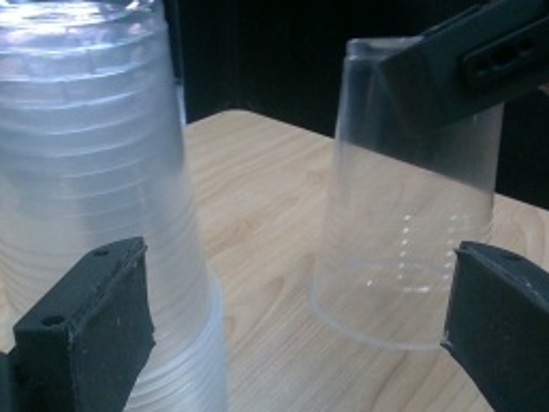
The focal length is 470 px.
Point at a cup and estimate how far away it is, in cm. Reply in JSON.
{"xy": [411, 188], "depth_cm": 14.1}
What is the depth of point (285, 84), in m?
1.480
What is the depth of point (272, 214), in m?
0.382
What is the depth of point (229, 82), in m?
1.443
